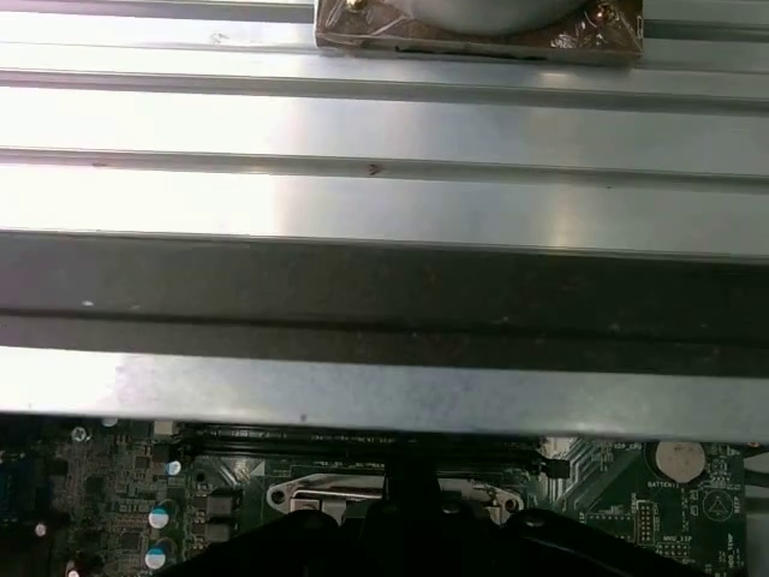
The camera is 23 cm above the work surface.
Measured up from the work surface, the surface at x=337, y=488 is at 3 cm.
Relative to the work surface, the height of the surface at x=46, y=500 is 3 cm.
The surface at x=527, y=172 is 0 cm above the work surface.
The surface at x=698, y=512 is 3 cm above the work surface.
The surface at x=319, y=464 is 3 cm above the work surface.
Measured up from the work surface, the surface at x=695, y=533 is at 3 cm.
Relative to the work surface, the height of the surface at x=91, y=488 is 3 cm.
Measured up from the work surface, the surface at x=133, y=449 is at 3 cm.
